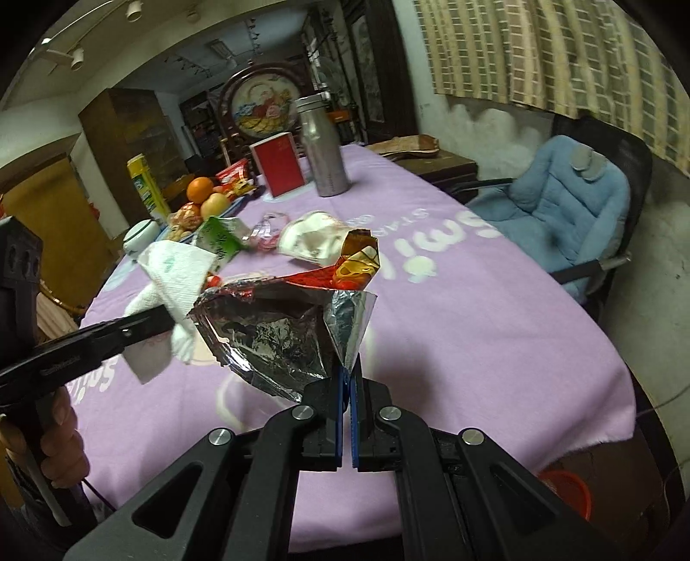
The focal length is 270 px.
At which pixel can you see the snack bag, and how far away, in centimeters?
(276, 340), 10.9 centimeters

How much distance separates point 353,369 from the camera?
106mm

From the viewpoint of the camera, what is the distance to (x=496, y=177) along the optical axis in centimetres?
109.7

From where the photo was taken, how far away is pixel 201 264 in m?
0.155

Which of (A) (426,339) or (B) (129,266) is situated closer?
(A) (426,339)

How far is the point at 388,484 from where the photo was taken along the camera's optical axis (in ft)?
0.460

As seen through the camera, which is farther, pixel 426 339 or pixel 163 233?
pixel 163 233

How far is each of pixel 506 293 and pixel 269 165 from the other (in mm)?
555

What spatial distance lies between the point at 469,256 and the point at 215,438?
29.0 cm

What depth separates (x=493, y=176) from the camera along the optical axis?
110.7 cm

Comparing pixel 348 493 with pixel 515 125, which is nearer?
pixel 348 493

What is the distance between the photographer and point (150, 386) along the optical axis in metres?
0.256

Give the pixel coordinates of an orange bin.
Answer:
[566, 492]

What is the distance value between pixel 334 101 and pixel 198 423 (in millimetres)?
3210

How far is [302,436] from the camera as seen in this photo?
7.3 cm

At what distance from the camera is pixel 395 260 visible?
309 millimetres

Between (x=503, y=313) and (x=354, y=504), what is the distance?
0.198 meters

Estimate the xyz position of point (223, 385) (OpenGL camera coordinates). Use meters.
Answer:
(-0.124, -0.092, -0.237)

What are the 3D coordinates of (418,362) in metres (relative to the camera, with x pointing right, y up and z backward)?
(0.059, -0.055, -0.207)
